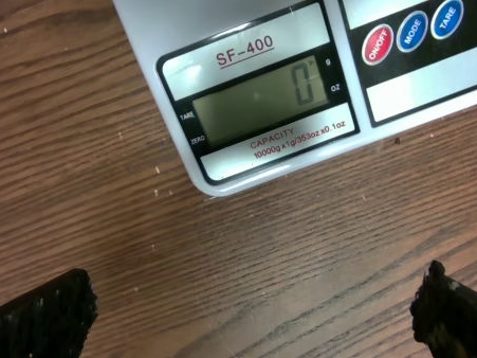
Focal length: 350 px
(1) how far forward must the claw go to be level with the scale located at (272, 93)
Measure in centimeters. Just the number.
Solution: 6.6
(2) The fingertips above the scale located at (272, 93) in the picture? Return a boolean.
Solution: False
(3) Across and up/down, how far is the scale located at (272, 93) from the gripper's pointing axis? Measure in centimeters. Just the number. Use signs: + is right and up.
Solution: 0.5, 3.8
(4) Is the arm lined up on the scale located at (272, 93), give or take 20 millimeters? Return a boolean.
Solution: False
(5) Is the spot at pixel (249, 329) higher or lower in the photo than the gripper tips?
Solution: Lower
